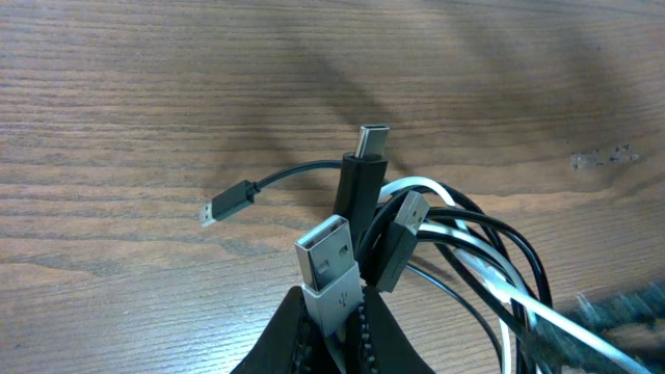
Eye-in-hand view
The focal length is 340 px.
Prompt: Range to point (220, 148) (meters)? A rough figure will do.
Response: 0.24

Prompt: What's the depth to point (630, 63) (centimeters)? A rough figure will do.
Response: 34

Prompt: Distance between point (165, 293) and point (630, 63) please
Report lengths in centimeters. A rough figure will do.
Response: 47

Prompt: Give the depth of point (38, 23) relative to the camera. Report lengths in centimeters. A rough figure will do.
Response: 22

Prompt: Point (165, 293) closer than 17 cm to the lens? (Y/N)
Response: N.

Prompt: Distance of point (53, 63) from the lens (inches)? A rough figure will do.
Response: 9

